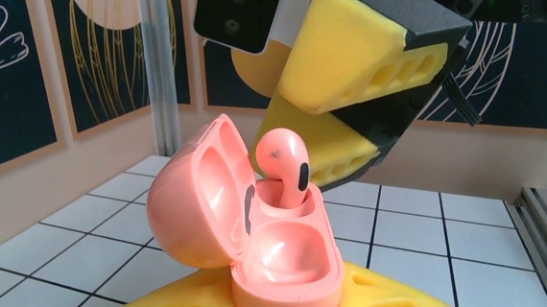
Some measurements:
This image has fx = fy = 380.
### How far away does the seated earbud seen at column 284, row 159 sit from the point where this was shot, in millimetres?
96

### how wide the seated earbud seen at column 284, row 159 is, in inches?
0.5

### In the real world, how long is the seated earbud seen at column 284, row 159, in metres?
0.019

